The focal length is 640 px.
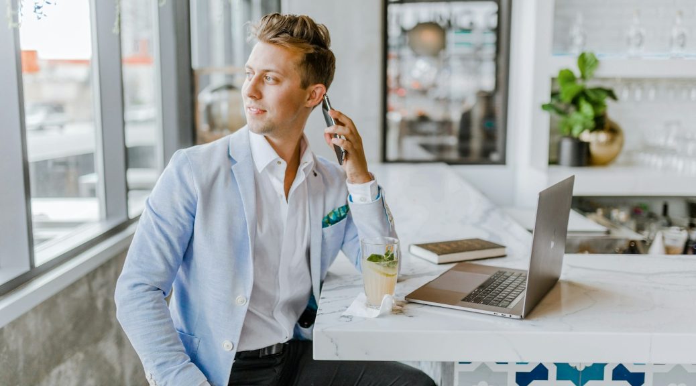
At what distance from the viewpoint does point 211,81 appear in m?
4.15

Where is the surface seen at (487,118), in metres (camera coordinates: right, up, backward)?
(1.07, 0.57, -4.93)

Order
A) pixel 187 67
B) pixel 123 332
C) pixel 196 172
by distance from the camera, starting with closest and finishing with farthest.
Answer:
pixel 196 172, pixel 123 332, pixel 187 67

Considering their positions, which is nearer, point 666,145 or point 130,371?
point 130,371

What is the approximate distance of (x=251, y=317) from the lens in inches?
60.1

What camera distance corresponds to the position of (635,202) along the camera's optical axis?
4.27 meters

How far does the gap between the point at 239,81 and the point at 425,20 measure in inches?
59.1

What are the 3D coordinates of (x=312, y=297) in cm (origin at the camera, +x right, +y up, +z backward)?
(-9, -27, -167)

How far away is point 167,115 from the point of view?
340 cm

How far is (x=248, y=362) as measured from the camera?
4.99ft

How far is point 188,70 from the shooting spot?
11.3 feet

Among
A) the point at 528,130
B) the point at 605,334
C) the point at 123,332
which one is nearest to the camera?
the point at 605,334

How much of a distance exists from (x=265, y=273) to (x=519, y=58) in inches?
131

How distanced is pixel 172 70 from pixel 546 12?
2.22 meters

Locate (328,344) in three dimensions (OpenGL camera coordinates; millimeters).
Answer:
(-36, -286, -1212)

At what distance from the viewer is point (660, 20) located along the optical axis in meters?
4.26

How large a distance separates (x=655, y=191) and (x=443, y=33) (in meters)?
1.87

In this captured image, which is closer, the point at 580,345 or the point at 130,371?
the point at 580,345

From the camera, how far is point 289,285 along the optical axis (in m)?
1.58

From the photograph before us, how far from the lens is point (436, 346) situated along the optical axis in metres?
1.20

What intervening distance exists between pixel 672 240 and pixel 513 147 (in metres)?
1.91

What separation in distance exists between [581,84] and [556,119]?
55 centimetres
